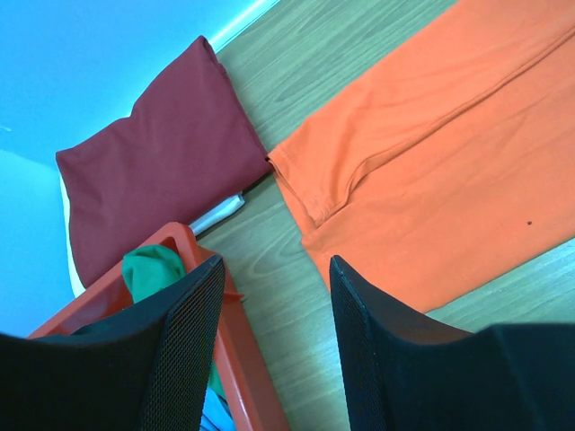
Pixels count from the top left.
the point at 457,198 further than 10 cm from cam yes
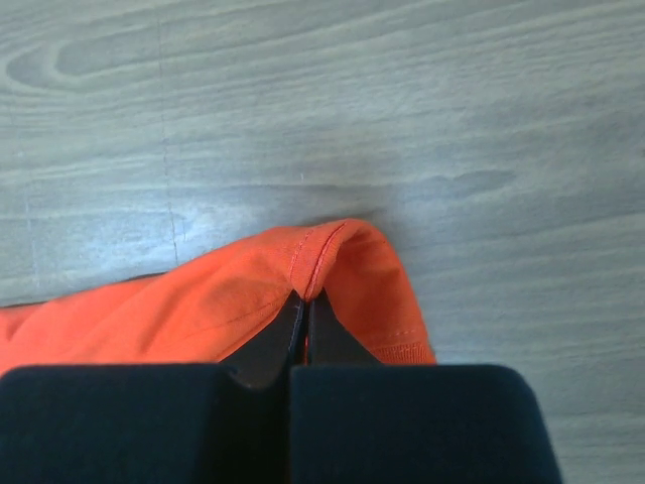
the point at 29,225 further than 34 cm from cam no
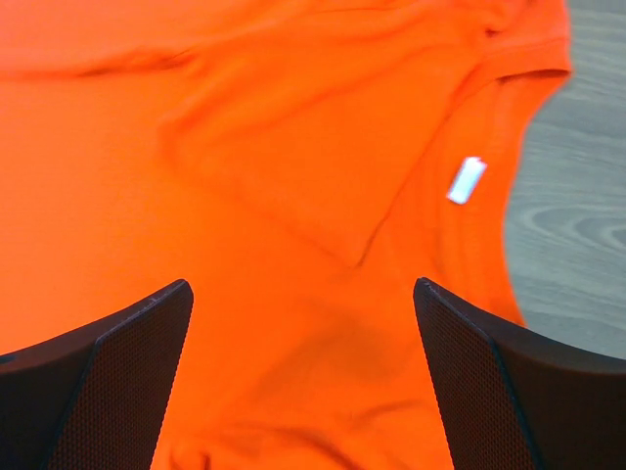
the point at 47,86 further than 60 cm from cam no
